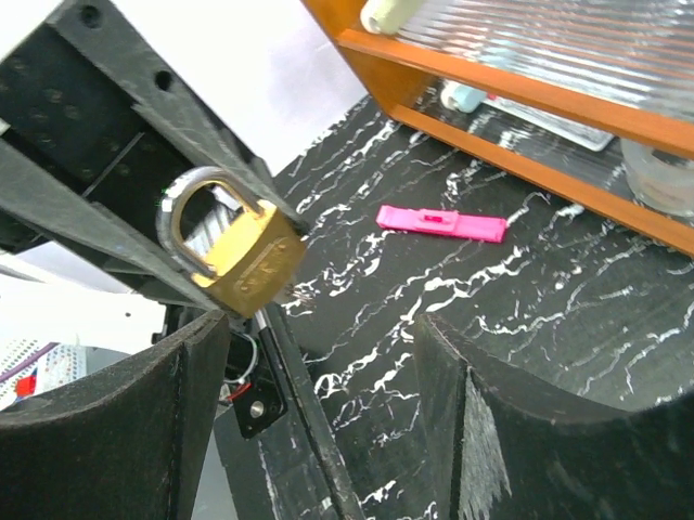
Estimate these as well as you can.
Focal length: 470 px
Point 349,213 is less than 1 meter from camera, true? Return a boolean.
True
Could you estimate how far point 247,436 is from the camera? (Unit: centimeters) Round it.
57 centimeters
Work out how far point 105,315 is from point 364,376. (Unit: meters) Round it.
0.28 meters
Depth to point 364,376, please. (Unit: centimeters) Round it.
52 centimeters
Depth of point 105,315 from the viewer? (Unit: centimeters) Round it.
48 centimeters
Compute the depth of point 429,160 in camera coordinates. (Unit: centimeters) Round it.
61 centimeters
